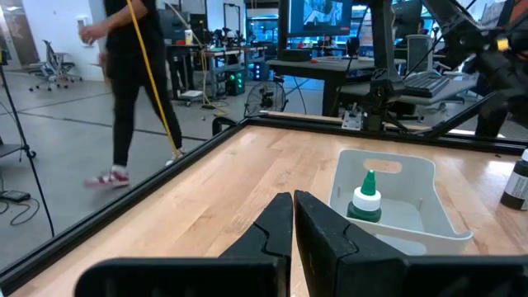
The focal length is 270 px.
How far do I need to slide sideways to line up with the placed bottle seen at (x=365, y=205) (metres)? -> 0.093 m right
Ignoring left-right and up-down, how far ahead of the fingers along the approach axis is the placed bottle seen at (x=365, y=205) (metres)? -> about 0.146 m
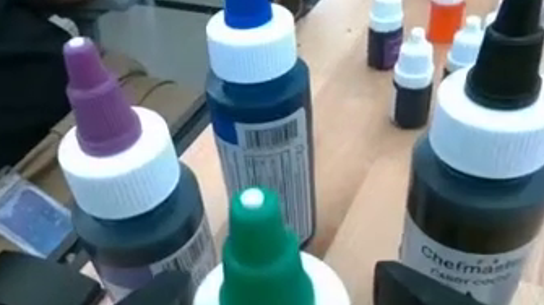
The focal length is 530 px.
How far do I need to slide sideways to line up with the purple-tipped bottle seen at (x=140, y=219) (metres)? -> 0.033 m left
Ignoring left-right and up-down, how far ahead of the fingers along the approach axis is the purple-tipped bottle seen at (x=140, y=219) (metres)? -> about 0.022 m
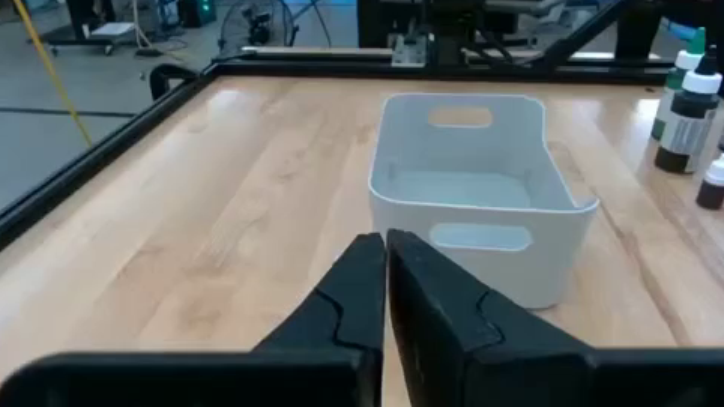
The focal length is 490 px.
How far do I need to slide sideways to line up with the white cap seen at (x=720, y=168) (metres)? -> 0.315 m right
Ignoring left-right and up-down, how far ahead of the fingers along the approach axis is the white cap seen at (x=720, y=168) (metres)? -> about 0.285 m
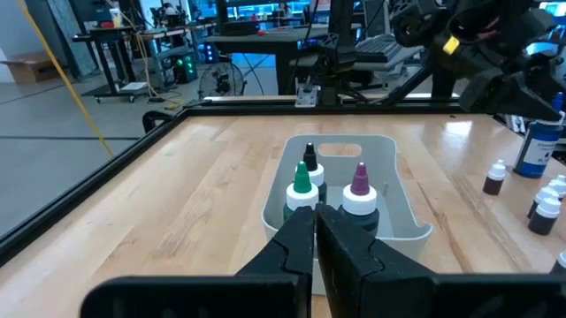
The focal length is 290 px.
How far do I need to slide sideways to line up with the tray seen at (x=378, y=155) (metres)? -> 0.111 m right
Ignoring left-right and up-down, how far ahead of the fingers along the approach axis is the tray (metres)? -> about 0.260 m
